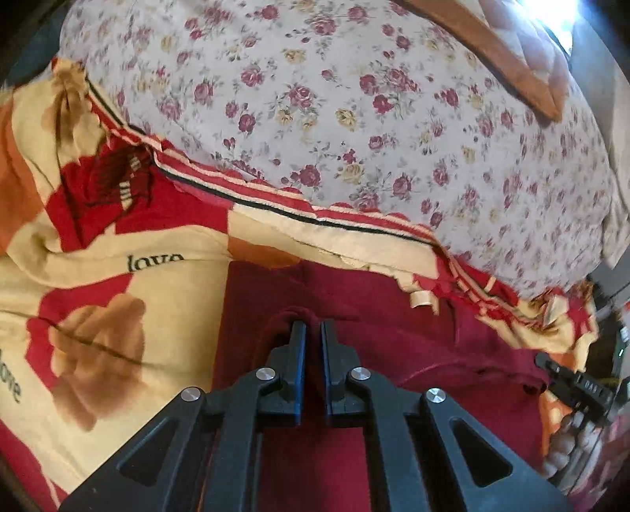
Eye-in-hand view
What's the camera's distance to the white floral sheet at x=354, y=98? 22.3 centimetres
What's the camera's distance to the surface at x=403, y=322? 23.2 centimetres
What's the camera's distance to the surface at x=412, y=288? 27.6 centimetres
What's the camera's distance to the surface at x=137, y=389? 11.0 centimetres
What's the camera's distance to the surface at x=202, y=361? 14.5 centimetres
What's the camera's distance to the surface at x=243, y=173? 25.2 centimetres
